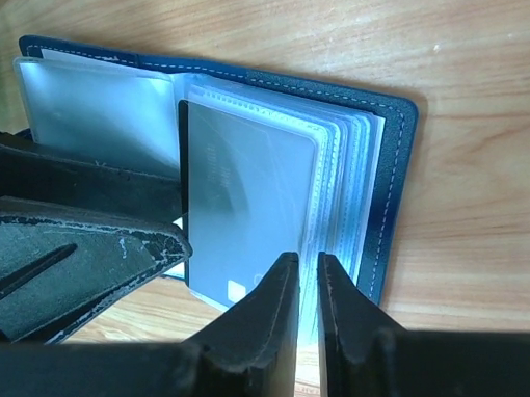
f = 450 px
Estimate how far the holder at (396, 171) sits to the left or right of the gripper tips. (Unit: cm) right 3.4 centimetres
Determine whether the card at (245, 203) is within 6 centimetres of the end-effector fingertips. yep
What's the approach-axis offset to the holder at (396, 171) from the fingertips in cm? 1.9 centimetres
